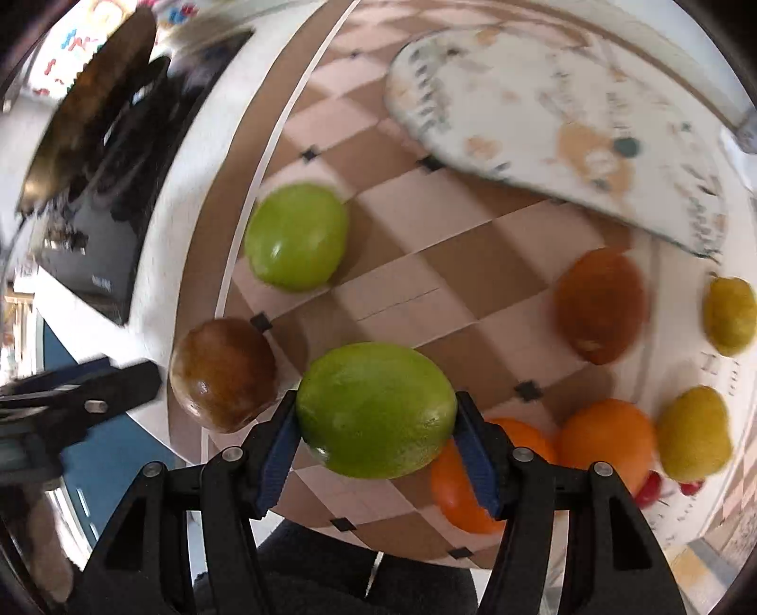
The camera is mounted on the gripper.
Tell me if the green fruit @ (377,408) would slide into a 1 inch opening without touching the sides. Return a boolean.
false
